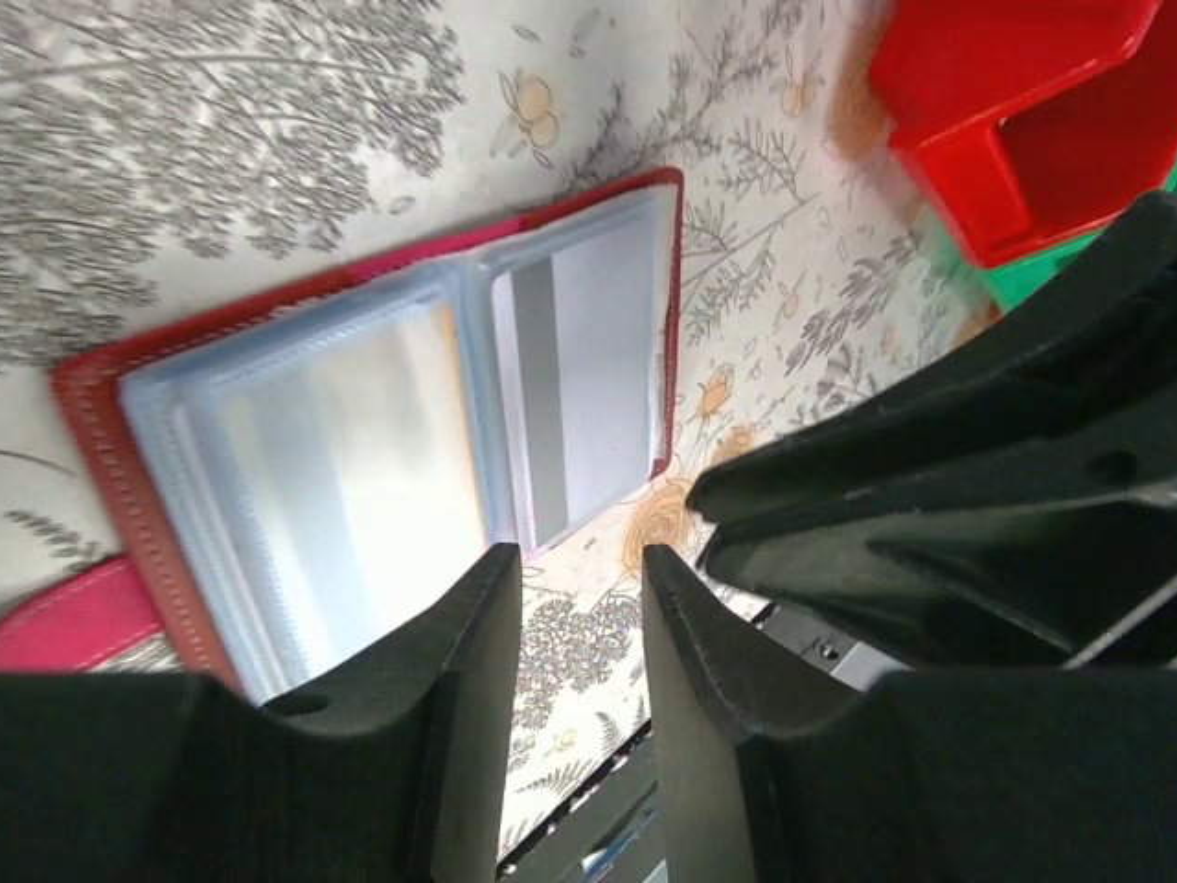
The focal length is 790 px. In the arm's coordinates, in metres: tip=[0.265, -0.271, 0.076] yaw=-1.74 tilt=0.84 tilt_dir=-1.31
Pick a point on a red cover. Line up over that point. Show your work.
Red cover: pixel (85, 378)
Spot straight below the gripper: (423, 446)
Error right in the image ≈ -0.057 m
Error up in the image ≈ 0.033 m
Image right, in the arm's axes = (cos(yaw), sin(yaw)) = (cos(-1.74), sin(-1.74)) = (-0.168, -0.986)
Image up, in the arm's axes = (-sin(yaw), cos(yaw)) = (0.986, -0.168)
Move = error right · image right + error up · image up = -0.057 · (-0.168, -0.986) + 0.033 · (0.986, -0.168) = (0.042, 0.051) m
New position = tip + move = (0.265, -0.271) + (0.042, 0.051) = (0.307, -0.220) m
Length of the move = √(0.042² + 0.051²) = 0.066 m
Lined up to begin with (within 0.02 m)? 0.066 ≥ 0.02, so no
